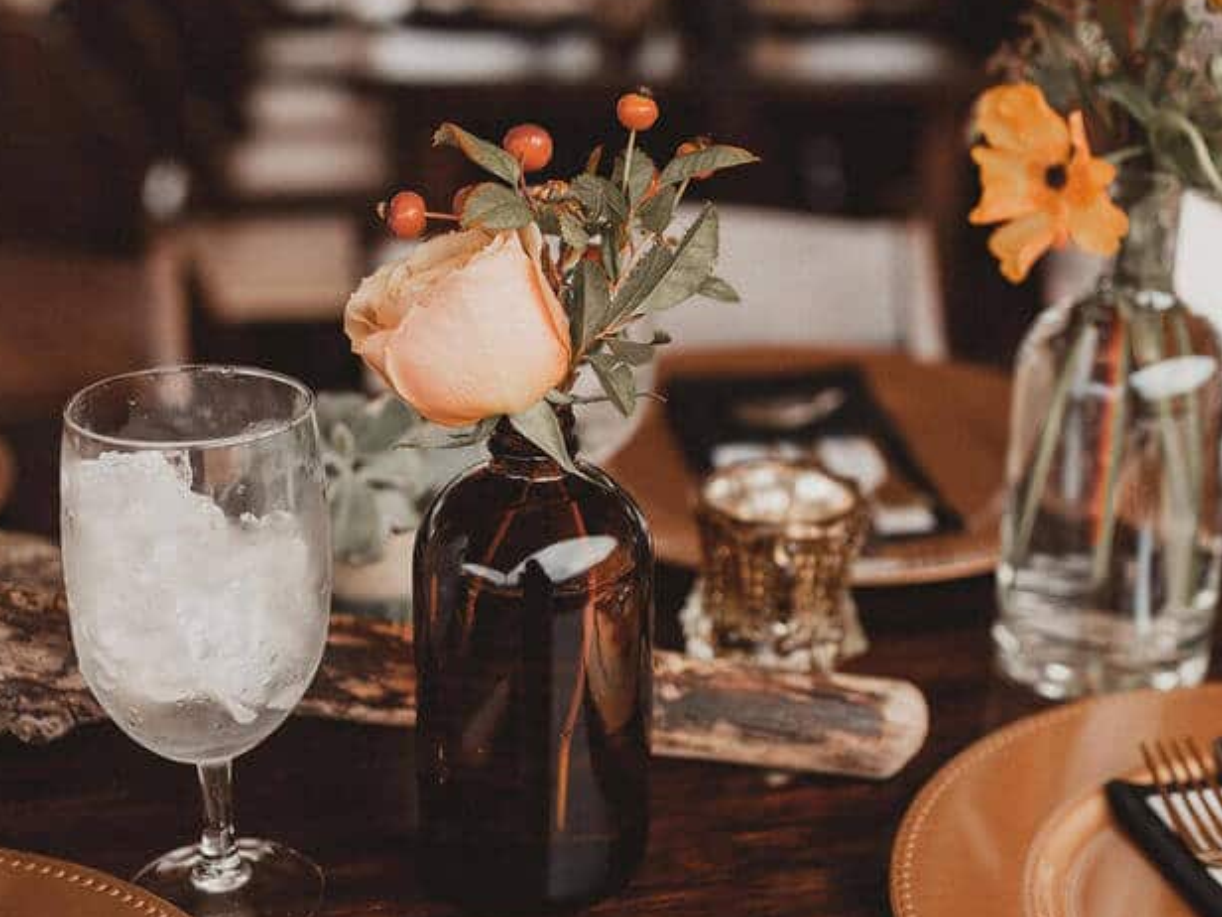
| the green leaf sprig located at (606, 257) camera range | 81.6 centimeters. |
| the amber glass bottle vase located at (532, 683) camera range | 85.6 centimeters. |
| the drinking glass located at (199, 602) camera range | 82.7 centimeters. |
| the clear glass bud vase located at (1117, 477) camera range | 100.2 centimeters. |
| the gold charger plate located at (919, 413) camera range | 125.8 centimeters. |
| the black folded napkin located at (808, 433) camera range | 121.6 centimeters. |
